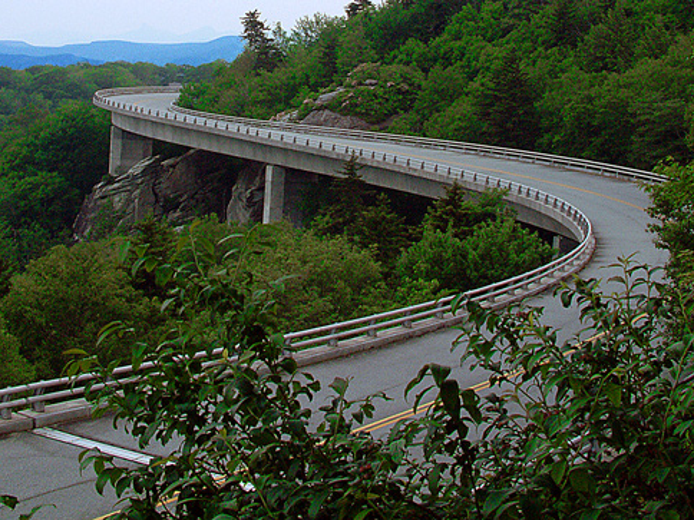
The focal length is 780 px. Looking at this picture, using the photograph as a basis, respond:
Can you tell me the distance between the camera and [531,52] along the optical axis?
7253cm

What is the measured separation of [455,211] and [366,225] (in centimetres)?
596

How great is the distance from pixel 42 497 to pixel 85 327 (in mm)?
18321

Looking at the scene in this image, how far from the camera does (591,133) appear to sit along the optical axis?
2211 inches

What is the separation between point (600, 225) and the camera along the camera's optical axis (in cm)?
3293

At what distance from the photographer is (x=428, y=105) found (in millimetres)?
70263

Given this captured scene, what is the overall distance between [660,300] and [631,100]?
52.8m

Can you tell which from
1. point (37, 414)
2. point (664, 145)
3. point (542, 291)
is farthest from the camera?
point (664, 145)

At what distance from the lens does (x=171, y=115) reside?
71.7 m

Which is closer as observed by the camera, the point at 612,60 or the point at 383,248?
the point at 383,248

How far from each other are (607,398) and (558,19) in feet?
256

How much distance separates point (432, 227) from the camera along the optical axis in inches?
1341

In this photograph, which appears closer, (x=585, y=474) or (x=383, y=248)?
(x=585, y=474)

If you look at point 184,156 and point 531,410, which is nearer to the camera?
point 531,410

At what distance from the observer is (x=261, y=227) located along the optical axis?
2.63m

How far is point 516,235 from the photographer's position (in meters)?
31.0

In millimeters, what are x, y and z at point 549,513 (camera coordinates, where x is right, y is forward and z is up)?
(598, 2314, -748)

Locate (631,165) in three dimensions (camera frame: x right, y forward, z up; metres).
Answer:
(18.89, 52.10, 6.28)

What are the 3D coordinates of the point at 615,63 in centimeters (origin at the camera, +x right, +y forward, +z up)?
(2230, 6510, 1630)

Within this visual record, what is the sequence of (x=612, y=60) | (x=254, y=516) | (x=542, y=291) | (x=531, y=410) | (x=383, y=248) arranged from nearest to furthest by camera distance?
(x=254, y=516) → (x=531, y=410) → (x=542, y=291) → (x=383, y=248) → (x=612, y=60)

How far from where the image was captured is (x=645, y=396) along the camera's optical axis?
2.90 metres

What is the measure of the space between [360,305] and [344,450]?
24159mm

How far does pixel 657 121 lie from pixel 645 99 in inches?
94.3
